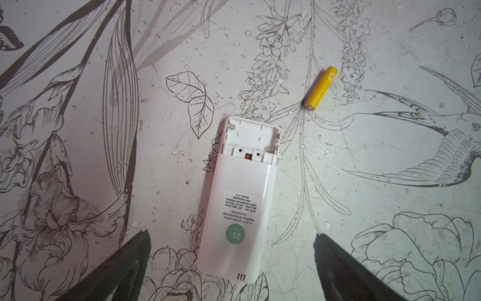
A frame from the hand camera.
fingertips to the white remote at (x=239, y=198), forward component along the approach axis only in cm? -> 4.9 cm
How far must the arm move sideways so the gripper is aligned with the white remote at (x=239, y=198) in cm? -> 0.9 cm right
